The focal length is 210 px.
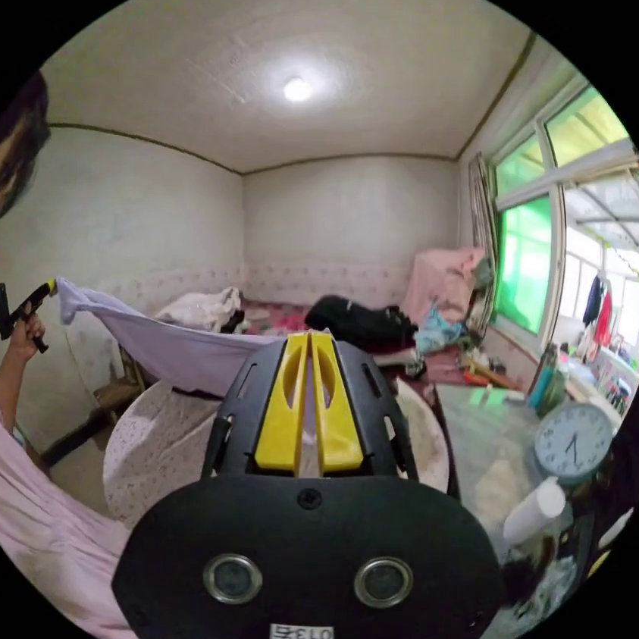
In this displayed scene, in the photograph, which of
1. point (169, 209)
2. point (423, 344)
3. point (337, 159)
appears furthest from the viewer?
point (337, 159)

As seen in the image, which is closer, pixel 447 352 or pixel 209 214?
pixel 447 352

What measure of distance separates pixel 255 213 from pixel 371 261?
2.062m

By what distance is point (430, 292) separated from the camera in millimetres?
2140

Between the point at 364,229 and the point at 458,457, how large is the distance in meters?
2.870

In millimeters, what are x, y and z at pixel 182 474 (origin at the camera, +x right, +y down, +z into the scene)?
(-502, 564, 547)

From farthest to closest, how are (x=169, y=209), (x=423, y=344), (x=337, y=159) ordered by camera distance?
(x=337, y=159)
(x=169, y=209)
(x=423, y=344)

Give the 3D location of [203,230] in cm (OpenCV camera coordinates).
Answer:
(-164.9, -130.8, 266.4)

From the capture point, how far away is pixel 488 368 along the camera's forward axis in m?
1.359

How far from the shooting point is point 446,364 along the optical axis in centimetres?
147.9

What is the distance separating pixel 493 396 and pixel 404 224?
96.59 inches

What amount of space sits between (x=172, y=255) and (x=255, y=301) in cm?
149.0

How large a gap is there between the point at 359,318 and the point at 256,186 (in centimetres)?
347.1

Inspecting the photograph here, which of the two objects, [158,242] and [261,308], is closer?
[158,242]

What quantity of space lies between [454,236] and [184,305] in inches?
124.29

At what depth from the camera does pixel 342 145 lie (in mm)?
2271

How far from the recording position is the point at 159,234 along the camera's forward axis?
6.686ft

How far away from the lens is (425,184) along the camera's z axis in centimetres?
239.4

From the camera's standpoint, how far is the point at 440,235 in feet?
8.378

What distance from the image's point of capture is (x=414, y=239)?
2685 millimetres

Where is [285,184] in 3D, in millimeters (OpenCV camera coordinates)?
(-511, -2143, 2990)

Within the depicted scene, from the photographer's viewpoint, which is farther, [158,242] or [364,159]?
[364,159]

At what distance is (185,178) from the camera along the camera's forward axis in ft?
7.200
